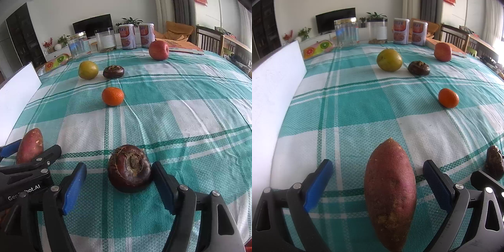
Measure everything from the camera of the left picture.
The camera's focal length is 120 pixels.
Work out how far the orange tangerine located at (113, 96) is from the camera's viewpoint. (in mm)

173

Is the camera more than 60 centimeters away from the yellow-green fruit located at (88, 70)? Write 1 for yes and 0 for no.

0

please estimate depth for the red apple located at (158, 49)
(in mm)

280

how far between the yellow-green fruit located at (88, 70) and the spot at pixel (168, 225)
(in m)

0.302

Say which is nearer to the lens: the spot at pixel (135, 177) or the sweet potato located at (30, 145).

spot at pixel (135, 177)

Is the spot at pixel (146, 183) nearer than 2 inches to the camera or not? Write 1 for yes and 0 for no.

0

